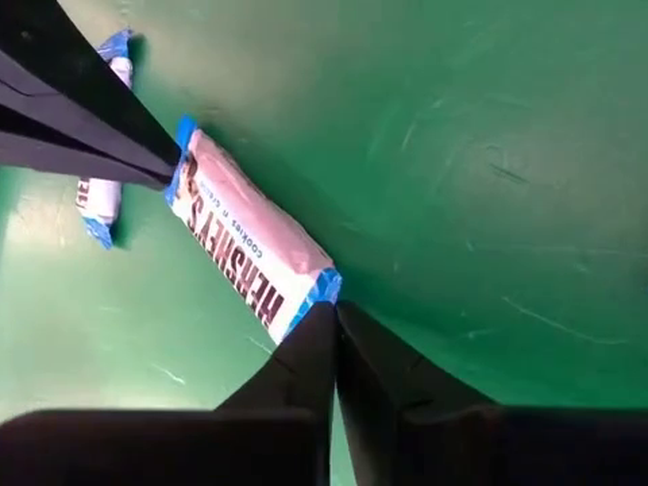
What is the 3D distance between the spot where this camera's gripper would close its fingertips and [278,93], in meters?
0.07

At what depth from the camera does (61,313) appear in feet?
0.71

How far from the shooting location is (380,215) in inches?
4.08

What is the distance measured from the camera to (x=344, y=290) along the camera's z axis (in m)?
0.11

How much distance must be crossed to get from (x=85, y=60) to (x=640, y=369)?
14.0 centimetres

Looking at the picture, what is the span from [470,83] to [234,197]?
0.07m

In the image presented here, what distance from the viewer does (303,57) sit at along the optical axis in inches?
4.63

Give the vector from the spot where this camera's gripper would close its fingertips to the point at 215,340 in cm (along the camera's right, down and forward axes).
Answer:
(-3.9, 1.2, 3.1)

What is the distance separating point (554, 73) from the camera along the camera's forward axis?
0.268 feet

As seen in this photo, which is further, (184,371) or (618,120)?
(184,371)

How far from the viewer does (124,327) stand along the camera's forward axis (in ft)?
0.58

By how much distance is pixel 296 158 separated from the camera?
11.9 centimetres

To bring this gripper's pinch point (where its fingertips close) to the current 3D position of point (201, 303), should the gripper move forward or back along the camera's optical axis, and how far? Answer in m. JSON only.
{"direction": "forward", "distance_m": 0.035}

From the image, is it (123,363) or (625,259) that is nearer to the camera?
(625,259)

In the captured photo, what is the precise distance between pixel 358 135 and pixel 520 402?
6.7 centimetres

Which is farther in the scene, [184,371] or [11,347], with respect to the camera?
[11,347]

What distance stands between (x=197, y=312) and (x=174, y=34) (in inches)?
3.91

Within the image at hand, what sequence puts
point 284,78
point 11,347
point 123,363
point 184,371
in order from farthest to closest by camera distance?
point 11,347 → point 123,363 → point 184,371 → point 284,78

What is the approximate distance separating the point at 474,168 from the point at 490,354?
37 millimetres

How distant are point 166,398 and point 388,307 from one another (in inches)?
3.97

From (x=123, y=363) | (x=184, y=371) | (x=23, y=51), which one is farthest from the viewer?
(x=123, y=363)

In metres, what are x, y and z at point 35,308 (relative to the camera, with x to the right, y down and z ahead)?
(-0.164, 0.037, 0.237)

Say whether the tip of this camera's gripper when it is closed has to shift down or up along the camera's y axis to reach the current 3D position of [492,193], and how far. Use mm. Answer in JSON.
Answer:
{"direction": "up", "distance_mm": 30}

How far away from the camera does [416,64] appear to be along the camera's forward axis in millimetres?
98

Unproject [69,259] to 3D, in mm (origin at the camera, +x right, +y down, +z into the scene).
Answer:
(-126, 8, 209)

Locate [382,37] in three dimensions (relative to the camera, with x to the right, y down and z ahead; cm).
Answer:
(1.4, -4.8, 10.3)

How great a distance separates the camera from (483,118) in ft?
0.29
